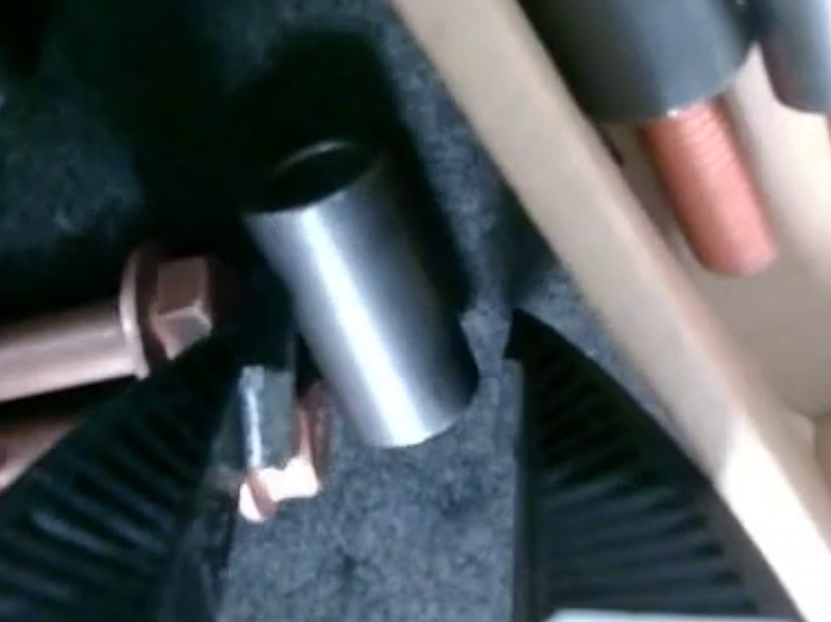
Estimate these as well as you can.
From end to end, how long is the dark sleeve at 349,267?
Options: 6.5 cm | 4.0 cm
4.0 cm

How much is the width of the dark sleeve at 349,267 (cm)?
1.8 cm.

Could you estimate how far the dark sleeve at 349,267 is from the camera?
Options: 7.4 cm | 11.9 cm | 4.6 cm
11.9 cm

